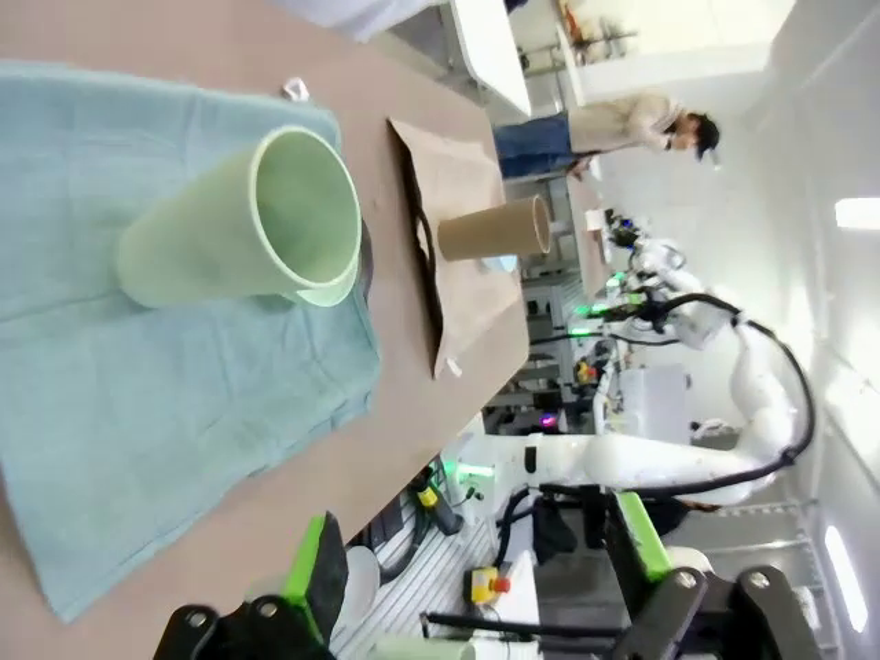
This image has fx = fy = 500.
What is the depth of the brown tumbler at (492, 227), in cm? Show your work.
True size ≈ 6.9 cm
Edges: (490, 209), (496, 254)
Size in pixels = √((496 - 490)² + (254 - 209)²) = 45 px
Depth = focal length × true size / size in pixels = 500 × 6.9 / 45 = 76.7 cm
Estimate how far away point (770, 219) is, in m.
3.644
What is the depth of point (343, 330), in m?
0.515
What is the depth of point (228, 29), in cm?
38.7
